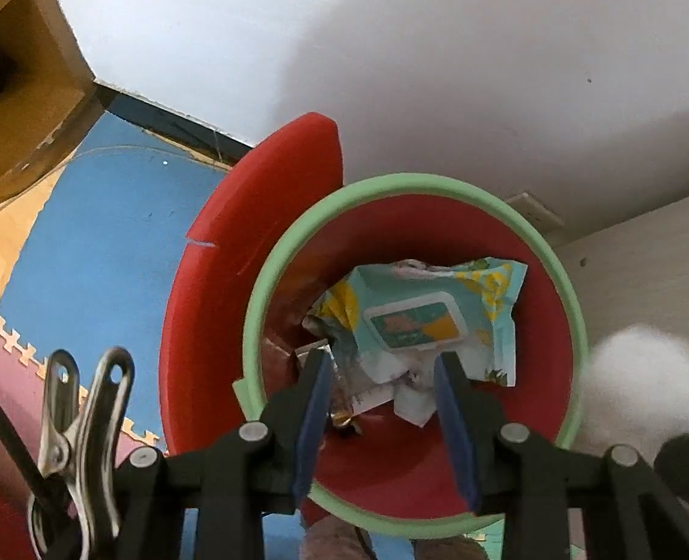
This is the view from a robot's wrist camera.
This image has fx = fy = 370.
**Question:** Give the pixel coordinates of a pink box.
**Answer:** not in frame

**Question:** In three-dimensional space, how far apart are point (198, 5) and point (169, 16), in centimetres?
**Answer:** around 6.3 cm

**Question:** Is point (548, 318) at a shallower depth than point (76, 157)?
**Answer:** yes

